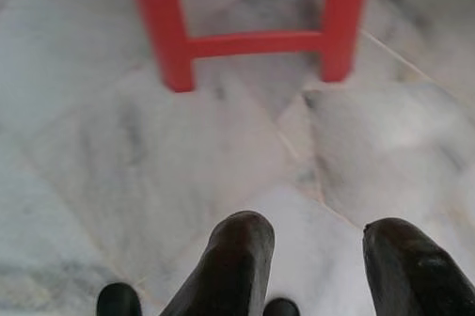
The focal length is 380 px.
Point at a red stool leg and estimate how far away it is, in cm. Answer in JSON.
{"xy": [340, 8], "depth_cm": 52.3}
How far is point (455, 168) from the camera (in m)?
0.691
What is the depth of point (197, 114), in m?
0.677
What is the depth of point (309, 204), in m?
0.667
